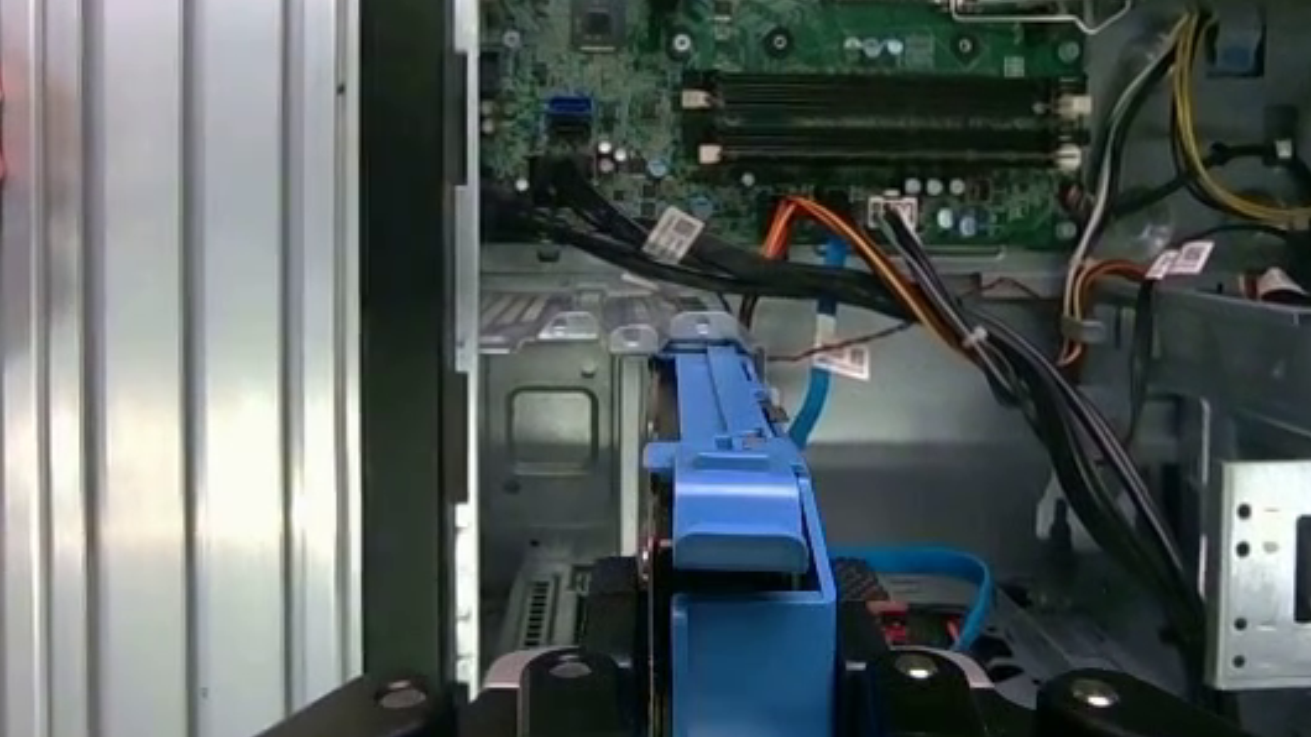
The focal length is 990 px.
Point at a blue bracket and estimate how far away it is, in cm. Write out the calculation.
Pixel: (753, 629)
Opposite edges: (674, 568), (825, 556)
Span in the image = √((825 - 674)² + (568 - 556)²) = 151 px
True span ≈ 2.1 cm
Distance = focal length × true span / span in the image = 990 × 2.1 / 151 = 13.8 cm
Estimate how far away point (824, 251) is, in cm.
36.1
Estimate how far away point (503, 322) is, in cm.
29.1
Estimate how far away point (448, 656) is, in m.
0.23
